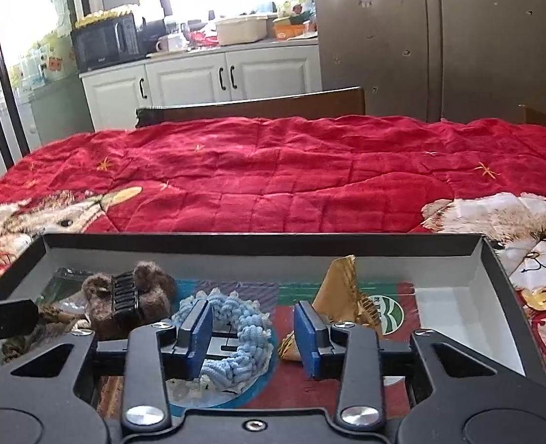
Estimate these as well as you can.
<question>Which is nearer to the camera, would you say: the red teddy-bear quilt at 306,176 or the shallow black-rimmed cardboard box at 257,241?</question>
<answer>The shallow black-rimmed cardboard box.</answer>
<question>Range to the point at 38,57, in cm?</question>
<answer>162.4 cm.</answer>
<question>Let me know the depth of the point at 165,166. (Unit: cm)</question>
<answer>43.3 cm.</answer>
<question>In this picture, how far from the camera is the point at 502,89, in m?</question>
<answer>1.105 m.</answer>
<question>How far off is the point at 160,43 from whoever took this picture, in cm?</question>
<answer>176.8 cm.</answer>
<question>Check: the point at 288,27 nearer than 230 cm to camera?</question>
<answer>Yes.</answer>
